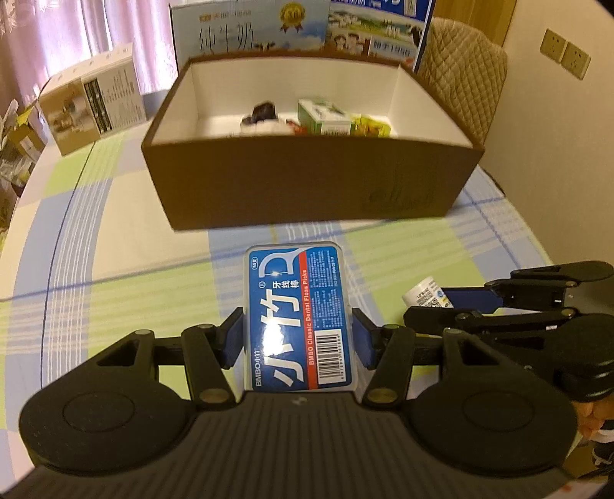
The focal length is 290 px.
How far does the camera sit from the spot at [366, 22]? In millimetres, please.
The spot at [366, 22] appears at a camera distance of 423 millimeters.
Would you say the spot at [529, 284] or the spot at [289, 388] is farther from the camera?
Of the pair the spot at [529, 284] and the spot at [289, 388], the one farther out is the spot at [529, 284].
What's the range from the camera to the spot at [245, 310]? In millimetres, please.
The camera is separated from the spot at [245, 310] by 135 millimeters.
